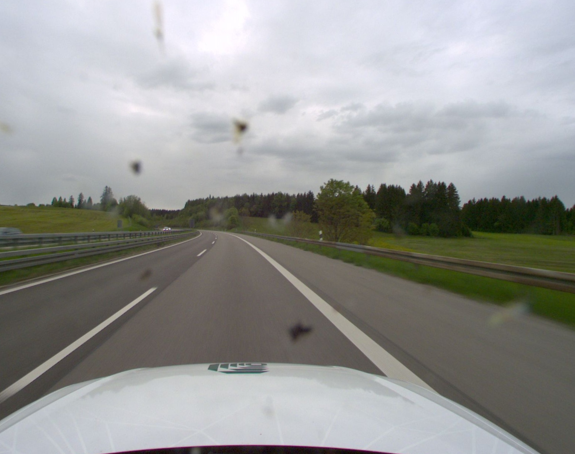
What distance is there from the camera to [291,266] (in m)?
13.9

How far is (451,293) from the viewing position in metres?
8.63

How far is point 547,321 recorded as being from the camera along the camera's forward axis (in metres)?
6.33

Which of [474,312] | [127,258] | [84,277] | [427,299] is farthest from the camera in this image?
[127,258]

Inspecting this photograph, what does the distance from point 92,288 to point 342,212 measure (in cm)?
3327

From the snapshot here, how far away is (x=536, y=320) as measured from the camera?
6266 mm

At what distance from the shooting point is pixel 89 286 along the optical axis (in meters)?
9.17

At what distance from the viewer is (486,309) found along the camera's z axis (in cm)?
696

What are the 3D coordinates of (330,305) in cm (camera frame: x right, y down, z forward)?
(76, 148, 705)

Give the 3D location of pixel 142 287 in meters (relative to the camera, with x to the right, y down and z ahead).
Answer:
(-3.84, 1.57, 9.06)

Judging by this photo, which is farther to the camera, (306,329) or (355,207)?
(355,207)

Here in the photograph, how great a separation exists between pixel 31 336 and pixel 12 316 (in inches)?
64.2

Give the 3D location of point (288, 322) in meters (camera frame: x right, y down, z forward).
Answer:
(-0.02, 1.48, 5.73)

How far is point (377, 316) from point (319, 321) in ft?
3.43

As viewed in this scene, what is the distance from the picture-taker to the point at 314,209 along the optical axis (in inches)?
1749

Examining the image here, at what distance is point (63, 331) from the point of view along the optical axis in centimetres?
497

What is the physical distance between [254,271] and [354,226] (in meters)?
29.0

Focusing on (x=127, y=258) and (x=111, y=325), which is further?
(x=127, y=258)

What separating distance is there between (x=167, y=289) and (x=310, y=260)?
9116 mm

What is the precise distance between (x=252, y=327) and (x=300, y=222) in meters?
59.2

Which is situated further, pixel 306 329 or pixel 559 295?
pixel 559 295

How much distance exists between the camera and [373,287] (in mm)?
9217

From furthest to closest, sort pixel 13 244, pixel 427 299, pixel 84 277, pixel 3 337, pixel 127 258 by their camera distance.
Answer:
pixel 127 258 → pixel 13 244 → pixel 84 277 → pixel 427 299 → pixel 3 337
